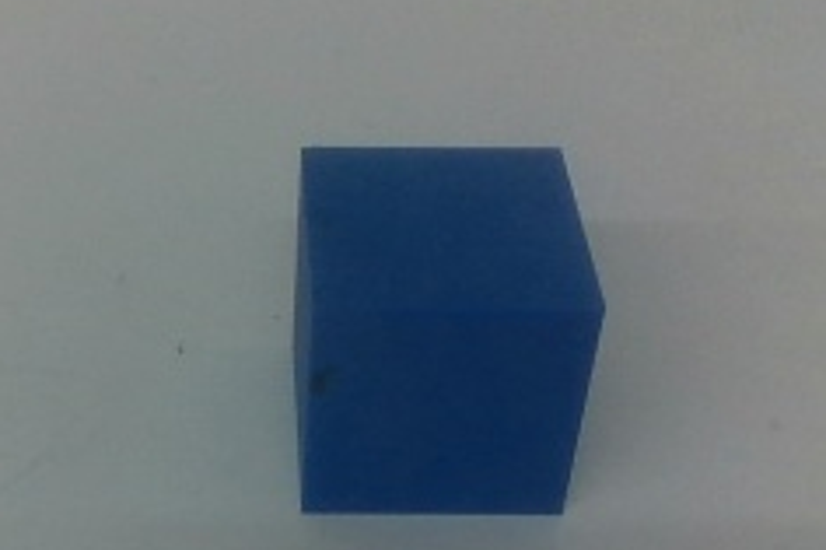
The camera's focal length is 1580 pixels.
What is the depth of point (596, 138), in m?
0.38
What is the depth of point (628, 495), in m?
0.29
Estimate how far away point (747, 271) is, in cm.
34.1
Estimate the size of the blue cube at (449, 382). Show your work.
Real size ≈ 6.6 cm
Opposite edges: (449, 148), (449, 513)
Apparent size = 513 − 148 = 365 px
